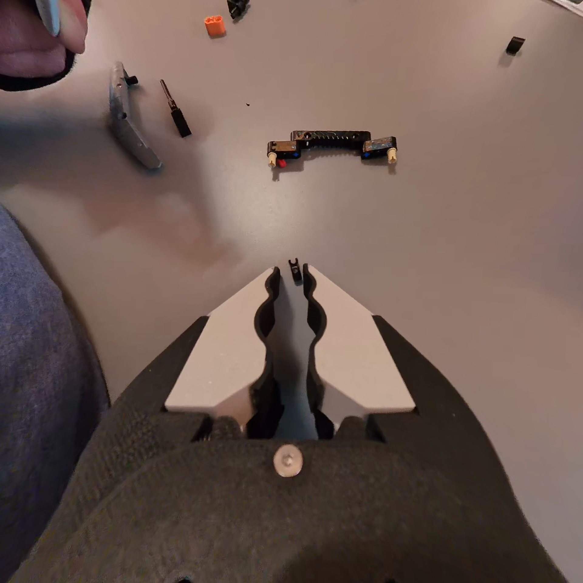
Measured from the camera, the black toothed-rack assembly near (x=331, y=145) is 171 mm away.
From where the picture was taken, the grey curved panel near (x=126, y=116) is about 187 mm away.
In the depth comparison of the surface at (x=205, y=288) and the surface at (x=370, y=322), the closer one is the surface at (x=370, y=322).
